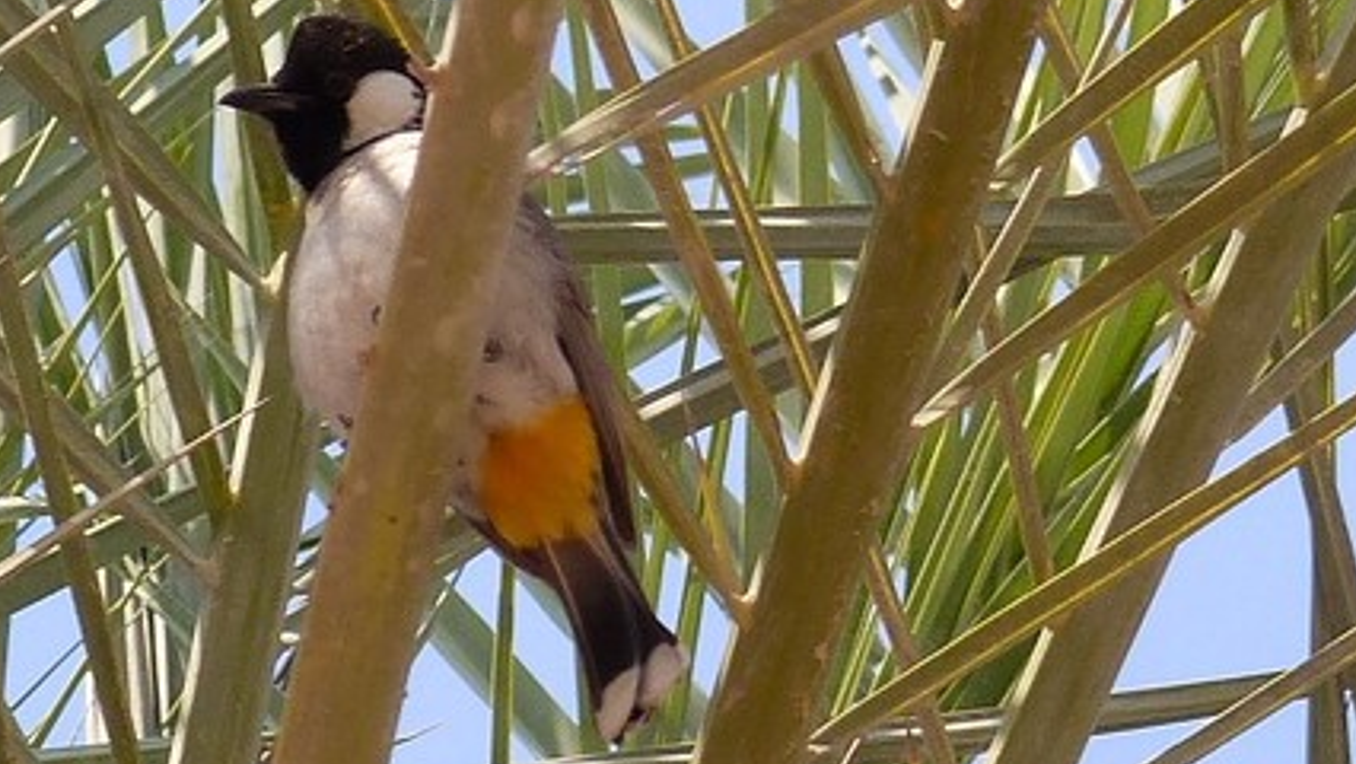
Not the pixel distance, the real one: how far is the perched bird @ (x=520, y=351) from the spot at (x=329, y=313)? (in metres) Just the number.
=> 0.08
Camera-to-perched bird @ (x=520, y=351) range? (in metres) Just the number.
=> 1.29
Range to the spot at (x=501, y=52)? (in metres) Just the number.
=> 0.77
